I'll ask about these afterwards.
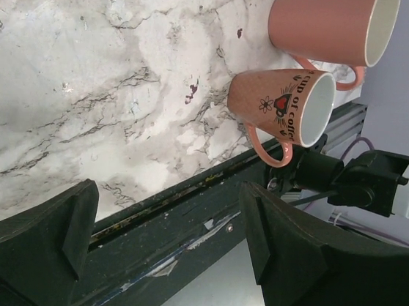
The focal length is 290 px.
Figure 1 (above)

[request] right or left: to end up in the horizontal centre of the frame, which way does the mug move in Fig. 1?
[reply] Left
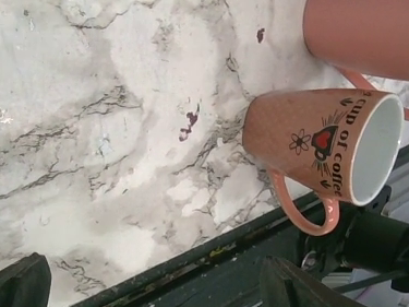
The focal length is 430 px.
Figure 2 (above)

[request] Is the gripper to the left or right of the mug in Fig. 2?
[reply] Left
